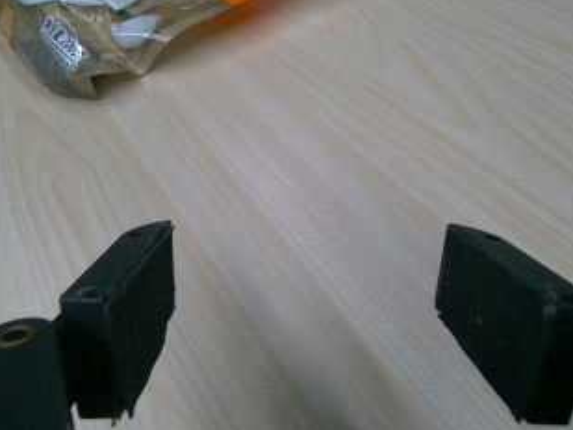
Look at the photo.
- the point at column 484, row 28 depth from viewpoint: 22.5 centimeters
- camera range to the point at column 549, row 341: 6.8 centimeters
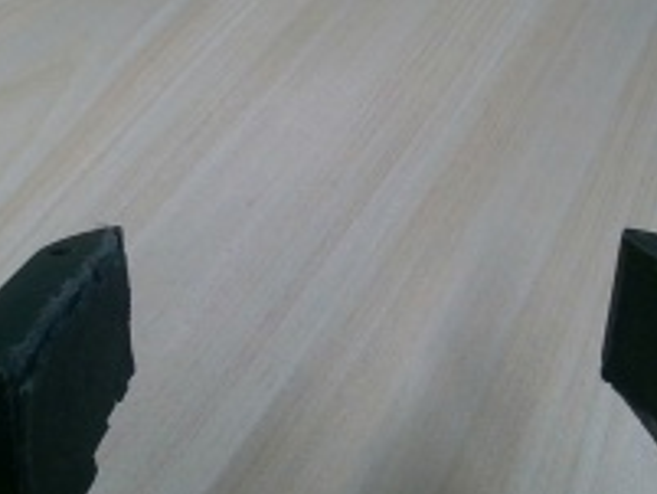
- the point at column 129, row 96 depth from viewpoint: 17.9 centimeters
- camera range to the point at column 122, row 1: 19.8 centimeters
